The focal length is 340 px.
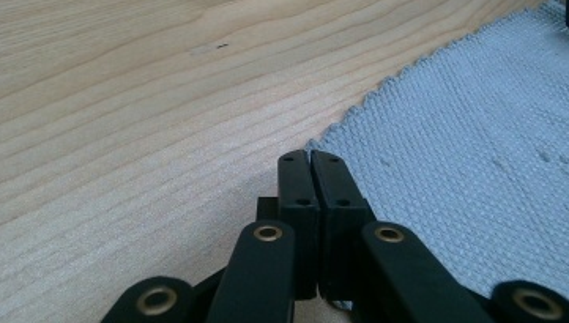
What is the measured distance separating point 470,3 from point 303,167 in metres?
0.178

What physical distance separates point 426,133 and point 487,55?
0.241 ft

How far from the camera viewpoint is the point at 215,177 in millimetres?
114

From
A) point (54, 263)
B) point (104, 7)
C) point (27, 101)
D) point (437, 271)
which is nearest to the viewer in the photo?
point (437, 271)

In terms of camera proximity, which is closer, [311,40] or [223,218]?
[223,218]

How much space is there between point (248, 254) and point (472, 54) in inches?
6.61

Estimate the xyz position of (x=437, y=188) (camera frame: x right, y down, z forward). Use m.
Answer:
(0.056, 0.010, 0.128)

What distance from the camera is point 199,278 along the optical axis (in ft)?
0.318

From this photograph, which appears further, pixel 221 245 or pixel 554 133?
pixel 554 133

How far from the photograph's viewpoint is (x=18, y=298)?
0.280 feet

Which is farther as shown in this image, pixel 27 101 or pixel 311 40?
pixel 311 40

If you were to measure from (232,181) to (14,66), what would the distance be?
0.295 ft

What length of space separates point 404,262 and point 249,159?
2.73 inches

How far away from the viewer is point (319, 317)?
8.5 cm

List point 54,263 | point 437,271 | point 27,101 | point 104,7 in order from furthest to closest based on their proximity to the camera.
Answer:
point 104,7
point 27,101
point 54,263
point 437,271

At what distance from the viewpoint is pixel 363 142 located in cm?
13.2

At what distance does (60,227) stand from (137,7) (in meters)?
0.101

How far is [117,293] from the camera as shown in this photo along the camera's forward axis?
0.090 m

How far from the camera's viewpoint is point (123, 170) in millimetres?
108

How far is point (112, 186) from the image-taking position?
0.105m

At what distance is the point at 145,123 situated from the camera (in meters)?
0.119

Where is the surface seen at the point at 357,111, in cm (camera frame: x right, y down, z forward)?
(2.9, -2.0, 14.0)

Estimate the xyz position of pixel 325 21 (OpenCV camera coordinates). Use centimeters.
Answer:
(2.0, -6.9, 16.8)
